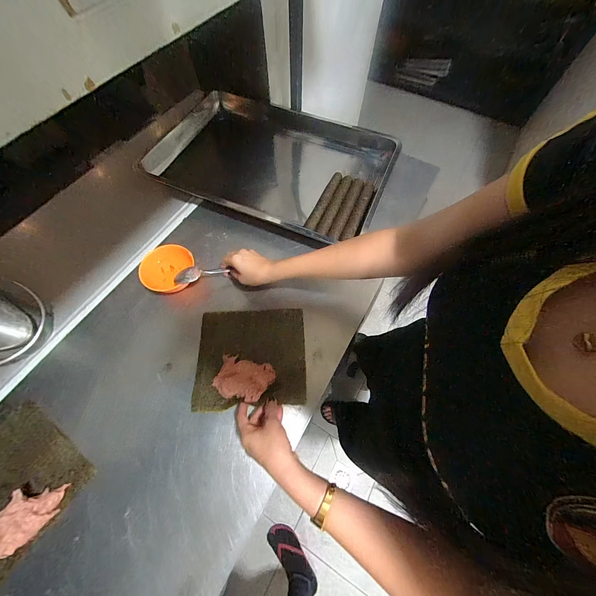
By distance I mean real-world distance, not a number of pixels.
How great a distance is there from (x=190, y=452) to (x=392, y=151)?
2.593ft

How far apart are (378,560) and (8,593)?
49.0 centimetres

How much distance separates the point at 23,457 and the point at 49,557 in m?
0.150

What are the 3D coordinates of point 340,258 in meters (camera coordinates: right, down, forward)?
(0.068, -0.063, 0.402)

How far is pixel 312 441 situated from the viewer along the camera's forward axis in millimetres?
1117

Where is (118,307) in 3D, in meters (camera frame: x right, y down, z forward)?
(-0.374, 0.019, 0.525)

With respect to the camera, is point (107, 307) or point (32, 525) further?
point (107, 307)

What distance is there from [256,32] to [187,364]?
760 mm

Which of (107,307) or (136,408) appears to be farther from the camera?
(107,307)

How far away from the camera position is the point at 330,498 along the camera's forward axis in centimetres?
30.0

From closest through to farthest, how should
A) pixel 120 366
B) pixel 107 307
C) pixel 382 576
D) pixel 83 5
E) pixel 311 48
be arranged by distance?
pixel 382 576 < pixel 83 5 < pixel 120 366 < pixel 107 307 < pixel 311 48

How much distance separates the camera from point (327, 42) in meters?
1.065

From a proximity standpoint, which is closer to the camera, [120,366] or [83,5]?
[83,5]

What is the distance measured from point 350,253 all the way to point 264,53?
2.099 feet

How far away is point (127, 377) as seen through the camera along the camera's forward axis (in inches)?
18.30

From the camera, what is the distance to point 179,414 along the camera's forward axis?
0.436 m

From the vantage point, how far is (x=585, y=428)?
0.419 feet

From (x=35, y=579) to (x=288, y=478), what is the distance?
38.3 cm

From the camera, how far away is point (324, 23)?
3.122 feet

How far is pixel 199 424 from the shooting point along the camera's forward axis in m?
0.431

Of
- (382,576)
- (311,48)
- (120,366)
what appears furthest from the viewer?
(311,48)

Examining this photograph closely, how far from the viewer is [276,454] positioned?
1.106ft

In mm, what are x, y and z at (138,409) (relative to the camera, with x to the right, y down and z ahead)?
(-280, 196, 442)
